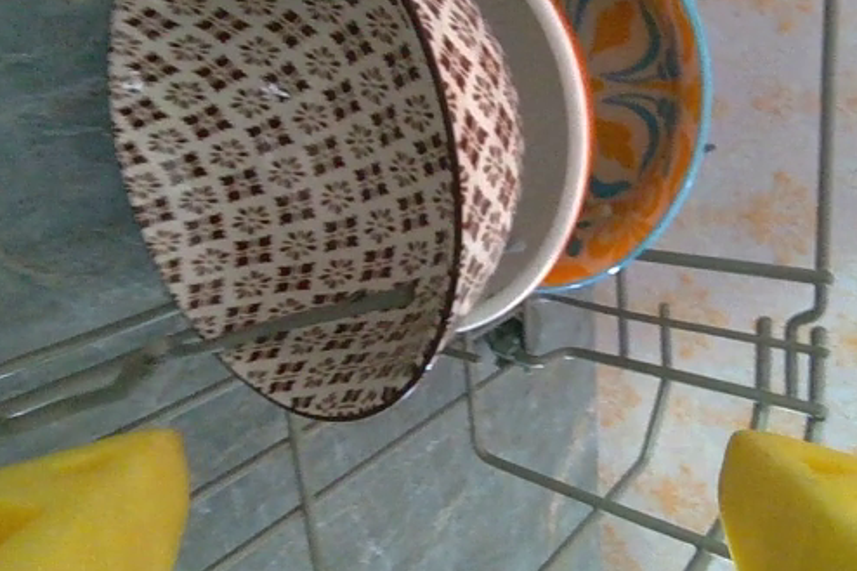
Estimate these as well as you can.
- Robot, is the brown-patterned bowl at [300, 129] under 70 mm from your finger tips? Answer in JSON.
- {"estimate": false}
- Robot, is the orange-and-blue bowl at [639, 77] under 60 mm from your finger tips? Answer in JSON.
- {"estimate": false}
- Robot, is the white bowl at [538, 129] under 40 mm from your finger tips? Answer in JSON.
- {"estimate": false}
